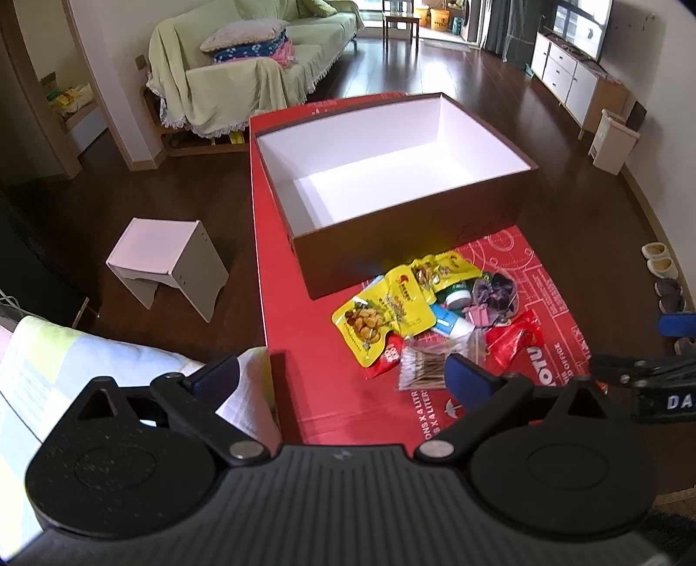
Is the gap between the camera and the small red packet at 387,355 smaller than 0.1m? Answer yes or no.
No
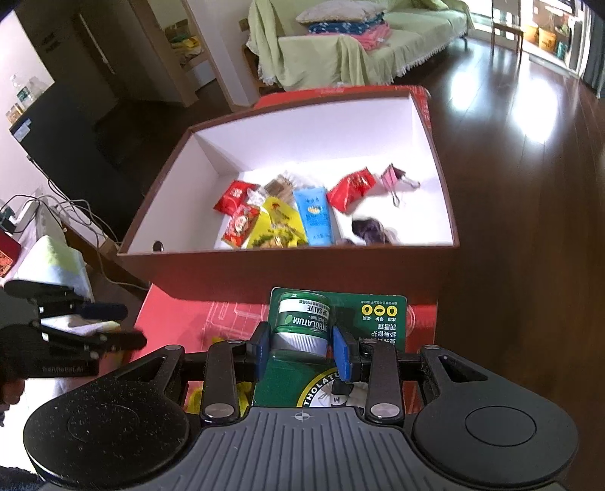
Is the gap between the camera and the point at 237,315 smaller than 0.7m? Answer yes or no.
Yes
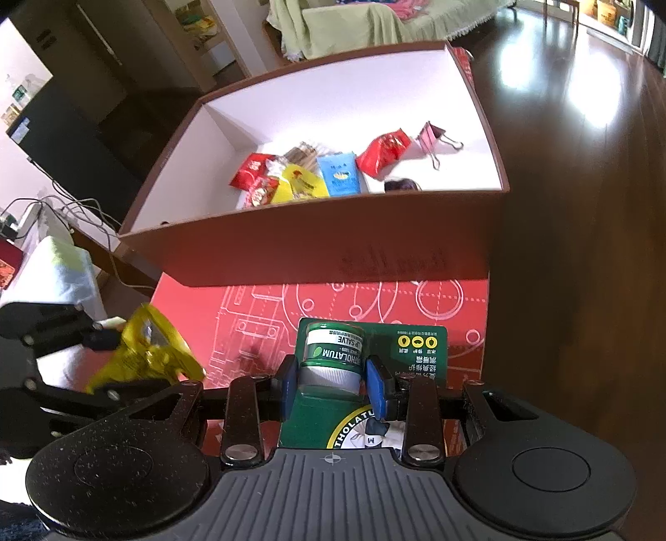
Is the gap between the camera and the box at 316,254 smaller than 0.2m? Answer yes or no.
No
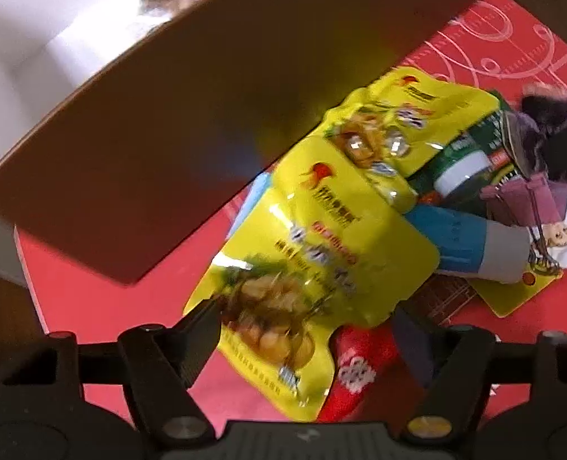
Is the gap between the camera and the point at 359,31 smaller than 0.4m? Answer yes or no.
Yes
